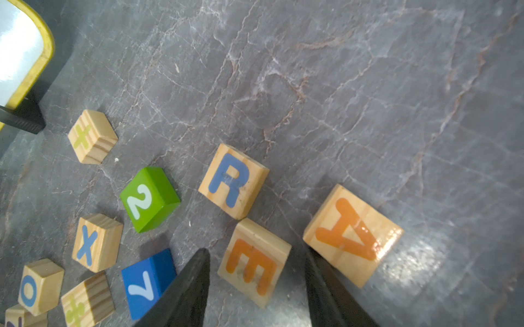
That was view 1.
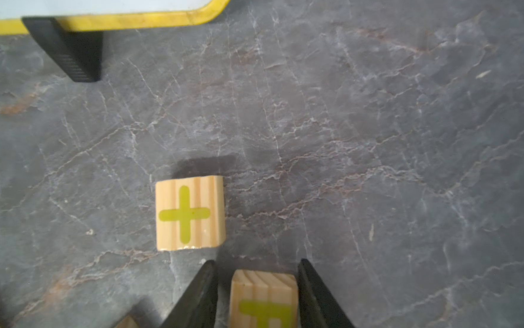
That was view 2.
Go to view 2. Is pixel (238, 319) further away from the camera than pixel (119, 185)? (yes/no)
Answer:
no
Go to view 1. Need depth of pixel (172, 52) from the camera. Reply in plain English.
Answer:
The camera is 14 cm from pixel (172, 52).
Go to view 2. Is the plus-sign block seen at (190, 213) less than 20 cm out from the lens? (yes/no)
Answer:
yes
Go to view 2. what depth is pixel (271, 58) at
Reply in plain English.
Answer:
Looks like 11 cm.
